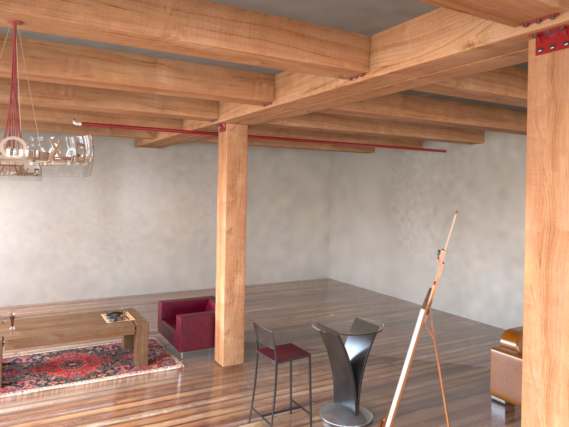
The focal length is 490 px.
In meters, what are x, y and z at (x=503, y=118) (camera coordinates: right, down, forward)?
(2.93, -0.97, 6.58)

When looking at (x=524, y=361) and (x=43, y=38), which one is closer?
(x=524, y=361)

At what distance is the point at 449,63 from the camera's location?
3.13 metres

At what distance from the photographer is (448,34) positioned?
2.95 m

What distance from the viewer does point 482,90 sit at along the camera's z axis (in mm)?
4195

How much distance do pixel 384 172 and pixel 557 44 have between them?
840 cm

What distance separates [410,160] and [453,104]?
4094 mm

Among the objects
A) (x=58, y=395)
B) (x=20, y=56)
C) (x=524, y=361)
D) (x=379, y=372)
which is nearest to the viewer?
(x=524, y=361)

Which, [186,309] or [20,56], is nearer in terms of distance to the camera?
[20,56]

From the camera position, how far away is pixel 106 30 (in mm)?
2723

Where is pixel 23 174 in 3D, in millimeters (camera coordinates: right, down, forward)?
(-1575, -99, 2972)

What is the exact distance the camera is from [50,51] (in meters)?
3.88

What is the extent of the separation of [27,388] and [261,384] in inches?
101

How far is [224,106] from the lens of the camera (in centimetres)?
598

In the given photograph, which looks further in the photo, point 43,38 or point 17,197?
point 17,197

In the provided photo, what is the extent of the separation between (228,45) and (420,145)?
745cm

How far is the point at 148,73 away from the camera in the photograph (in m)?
4.26

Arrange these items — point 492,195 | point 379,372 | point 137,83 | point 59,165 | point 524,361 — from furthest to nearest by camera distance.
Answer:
point 492,195, point 379,372, point 137,83, point 524,361, point 59,165

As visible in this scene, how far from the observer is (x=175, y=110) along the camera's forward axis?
588 centimetres

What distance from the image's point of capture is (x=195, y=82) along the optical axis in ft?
14.7

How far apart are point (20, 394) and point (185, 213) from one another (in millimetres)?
5766

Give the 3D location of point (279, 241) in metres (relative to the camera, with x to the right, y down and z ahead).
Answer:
(-0.11, 1.22, 11.95)

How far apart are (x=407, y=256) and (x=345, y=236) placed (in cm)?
215
